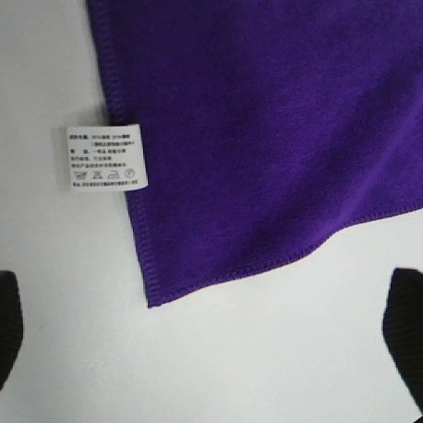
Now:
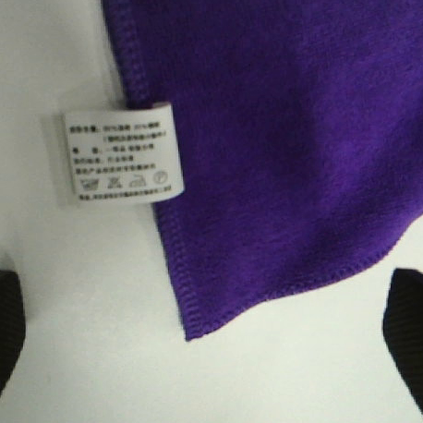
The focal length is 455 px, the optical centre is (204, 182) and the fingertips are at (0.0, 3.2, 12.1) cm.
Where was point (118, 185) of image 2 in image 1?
[100, 176]
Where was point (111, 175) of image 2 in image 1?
[95, 169]
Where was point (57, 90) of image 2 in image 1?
[63, 112]
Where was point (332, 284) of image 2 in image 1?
[265, 272]
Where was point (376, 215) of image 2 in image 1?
[298, 219]
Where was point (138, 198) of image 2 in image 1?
[113, 187]
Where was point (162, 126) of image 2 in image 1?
[131, 138]
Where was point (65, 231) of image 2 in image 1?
[61, 210]
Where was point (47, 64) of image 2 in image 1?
[58, 94]
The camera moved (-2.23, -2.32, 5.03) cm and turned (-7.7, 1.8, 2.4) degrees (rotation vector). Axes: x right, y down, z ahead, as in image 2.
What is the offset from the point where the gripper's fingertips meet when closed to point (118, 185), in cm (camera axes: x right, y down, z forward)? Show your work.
Same point in image 1: (100, 176)
Lens distortion: small
Without the rotation = (100, 176) rotated by (7.7, -1.8, -2.4) degrees = (82, 119)
Shift in y = 119 - 185 = -66 px
Pixels from centre = 119 - 182 = -63 px
Depth = (focal length · move down - pixels from centre · move ahead) / shift = (455 · (-2.32) - (-63) · 5.03) / (-66) = (-1055.6 - (-316.89)) / (-66) = -738.71 / (-66) = 11.2 cm
Right of the camera = (x - centre x) · depth / focal length = (118 - 204) · 11.2 / 455 = -2.1 cm
Down from the camera = (y - centre y) · depth / focal length = (185 - 182) · 11.2 / 455 = 0.1 cm
Offset = (right, down, depth) - fingertips = (-2.1, 0.1, 11.2) - (0.0, 3.2, 12.1) = (-2.1, -3.1, -0.9) cm
Between the fingers? no
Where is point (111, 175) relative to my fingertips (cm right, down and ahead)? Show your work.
Same point in image 1: (95, 169)
Lens distortion: small
Without the rotation = (95, 169) rotated by (7.7, -1.8, -2.4) degrees = (77, 112)
Shift in y = 112 - 175 = -63 px
Pixels from centre = 112 - 182 = -70 px
Depth = (focal length · move down - pixels from centre · move ahead) / shift = (455 · (-2.32) - (-70) · 5.03) / (-63) = (-1055.6 - (-352.1)) / (-63) = -703.5 / (-63) = 11.2 cm
Right of the camera = (x - centre x) · depth / focal length = (111 - 204) · 11.2 / 455 = -2.3 cm
Down from the camera = (y - centre y) · depth / focal length = (175 - 182) · 11.2 / 455 = -0.2 cm
Offset = (right, down, depth) - fingertips = (-2.3, -0.2, 11.2) - (0.0, 3.2, 12.1) = (-2.3, -3.4, -0.9) cm
Between the fingers? no
